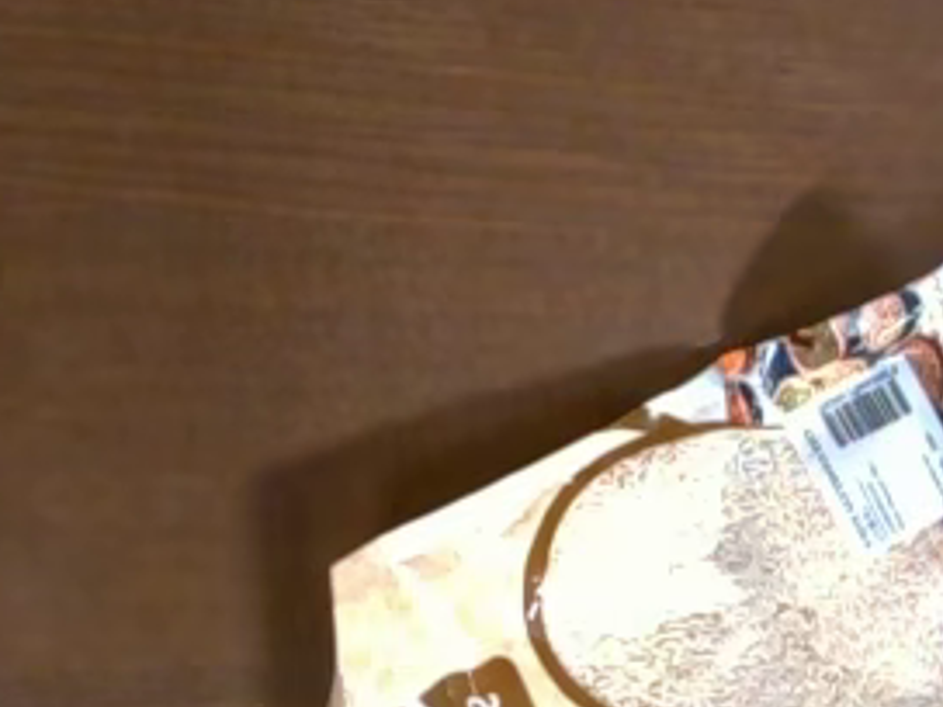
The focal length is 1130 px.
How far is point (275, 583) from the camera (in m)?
0.324
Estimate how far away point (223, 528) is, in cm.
32.1
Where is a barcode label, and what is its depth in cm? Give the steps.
Location: (875, 403)
Endpoints: (829, 429), (903, 392)
Apparent size = sqrt((903 - 829)^2 + (429 - 392)^2) = 83 px
Actual size ≈ 2.4 cm
Depth = focal length * actual size / apparent size = 1130 * 2.4 / 83 = 32.7 cm
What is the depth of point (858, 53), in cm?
34.3
